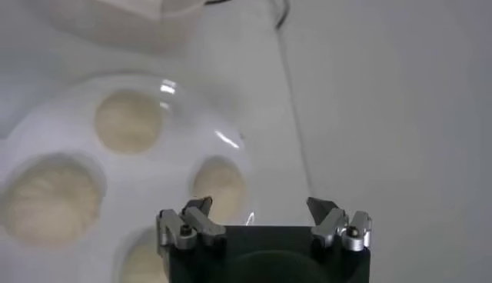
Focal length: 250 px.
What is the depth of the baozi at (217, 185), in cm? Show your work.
Actual size ≈ 9.1 cm
Endpoints: (200, 167), (240, 211)
Apparent size = √((240 - 200)² + (211 - 167)²) = 59 px
Distance = focal length · actual size / apparent size = 250 · 9.1 / 59 = 38.6 cm
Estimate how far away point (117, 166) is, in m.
0.309
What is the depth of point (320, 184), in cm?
49.6
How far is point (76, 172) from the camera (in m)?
0.283
